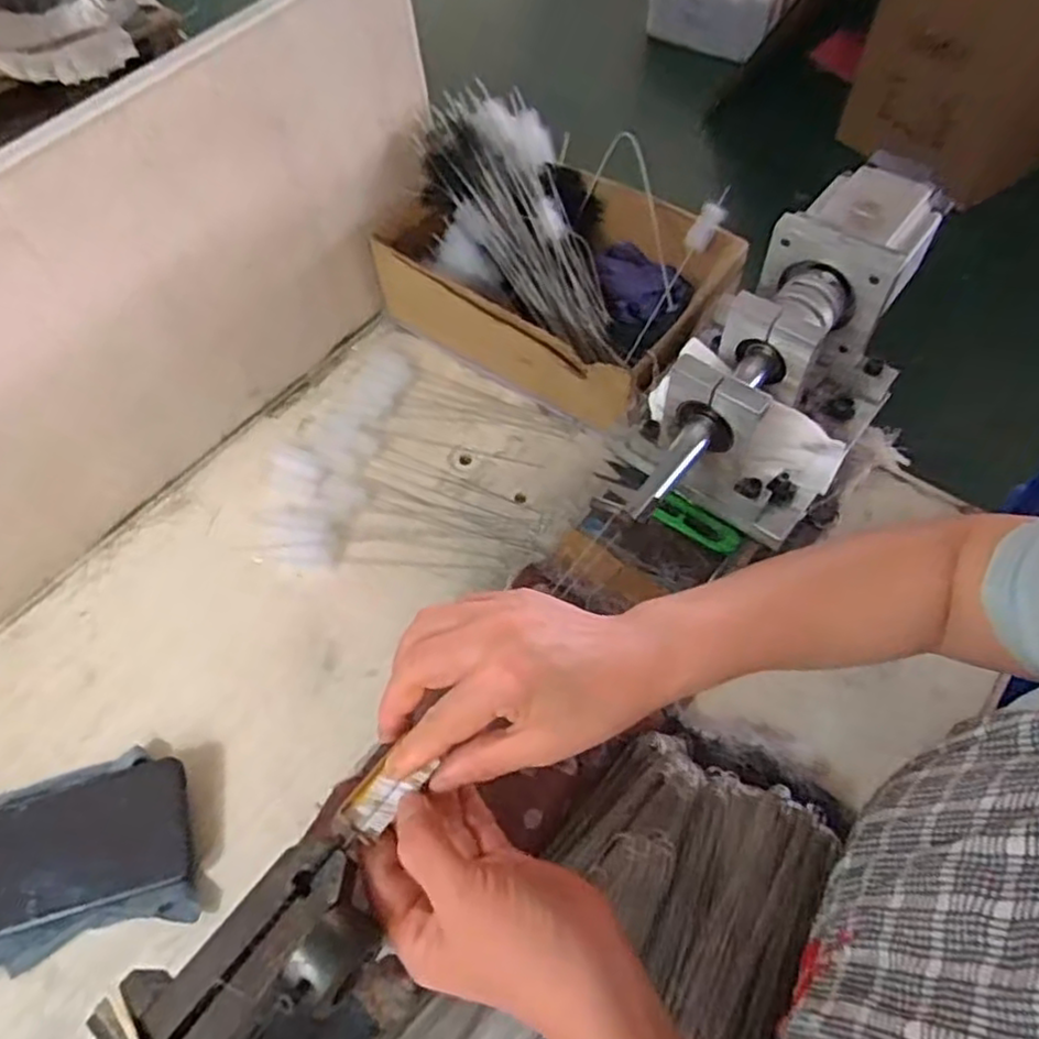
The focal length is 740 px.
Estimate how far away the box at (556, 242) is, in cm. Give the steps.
Edges: (429, 117), (713, 303)
True size ≈ 29.9 cm
Size in pixels = √((713 − 429)² + (303 − 117)²) = 339 px
Distance from the camera = focal length × true size / size in pixels = 740 × 29.9 / 339 = 65.3 cm
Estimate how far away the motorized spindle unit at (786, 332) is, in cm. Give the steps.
Edges: (869, 163), (642, 519)
True size ≈ 30.0 cm
Size in pixels = √((869 − 642)² + (519 − 163)²) = 422 px
Distance from the camera = focal length × true size / size in pixels = 740 × 30.0 / 422 = 52.6 cm
